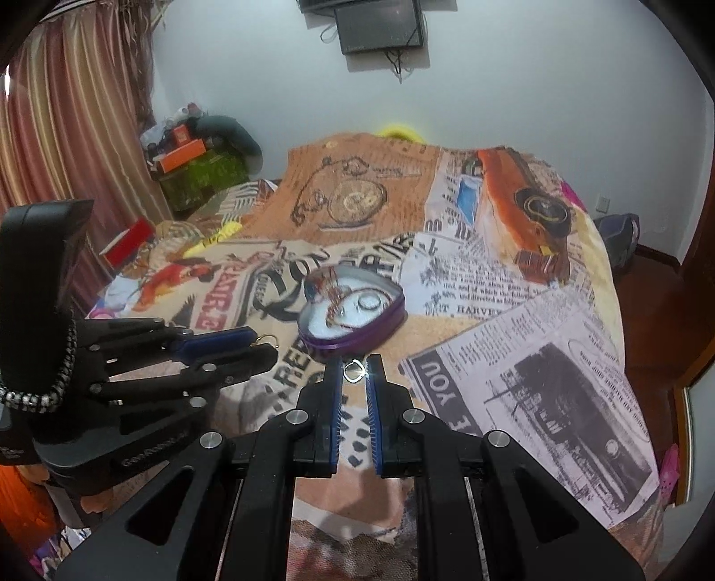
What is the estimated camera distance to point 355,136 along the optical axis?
0.698m

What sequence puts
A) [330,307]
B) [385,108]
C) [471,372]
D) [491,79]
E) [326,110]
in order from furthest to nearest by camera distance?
[326,110], [385,108], [491,79], [330,307], [471,372]

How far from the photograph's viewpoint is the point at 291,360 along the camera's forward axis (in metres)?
0.238

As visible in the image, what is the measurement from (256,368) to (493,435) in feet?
0.408

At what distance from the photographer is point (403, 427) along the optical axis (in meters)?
0.077

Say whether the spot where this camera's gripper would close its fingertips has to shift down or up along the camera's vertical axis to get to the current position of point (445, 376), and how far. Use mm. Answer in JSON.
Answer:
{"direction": "down", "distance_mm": 29}

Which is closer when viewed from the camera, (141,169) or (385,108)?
(385,108)

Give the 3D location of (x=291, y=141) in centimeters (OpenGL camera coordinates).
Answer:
(-34.4, 92.7, -145.0)

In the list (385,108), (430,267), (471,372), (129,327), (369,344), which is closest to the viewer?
(129,327)

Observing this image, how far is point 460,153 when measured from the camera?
2.257 ft

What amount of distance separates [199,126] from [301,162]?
43.69 inches

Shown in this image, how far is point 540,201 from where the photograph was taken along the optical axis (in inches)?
19.06

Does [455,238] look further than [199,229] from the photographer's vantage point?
No

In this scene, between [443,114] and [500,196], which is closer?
[500,196]

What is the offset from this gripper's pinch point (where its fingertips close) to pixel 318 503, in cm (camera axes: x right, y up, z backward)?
(-2.0, -9.8, -1.2)

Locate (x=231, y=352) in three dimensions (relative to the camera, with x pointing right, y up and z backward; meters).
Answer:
(-0.065, -0.032, -0.141)

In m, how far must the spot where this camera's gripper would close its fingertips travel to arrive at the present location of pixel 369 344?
0.109

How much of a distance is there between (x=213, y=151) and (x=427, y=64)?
1267 mm

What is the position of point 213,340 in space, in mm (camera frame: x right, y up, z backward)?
(-77, -26, -143)

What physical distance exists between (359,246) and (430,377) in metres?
0.214

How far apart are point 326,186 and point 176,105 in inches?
75.81

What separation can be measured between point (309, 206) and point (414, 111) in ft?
3.238

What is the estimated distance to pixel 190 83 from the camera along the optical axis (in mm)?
1271

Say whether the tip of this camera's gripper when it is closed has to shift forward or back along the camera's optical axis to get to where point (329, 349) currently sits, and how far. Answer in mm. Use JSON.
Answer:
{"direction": "forward", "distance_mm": 96}

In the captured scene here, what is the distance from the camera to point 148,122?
1348 mm

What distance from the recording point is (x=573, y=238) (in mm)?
427

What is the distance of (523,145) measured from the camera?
39.71 inches
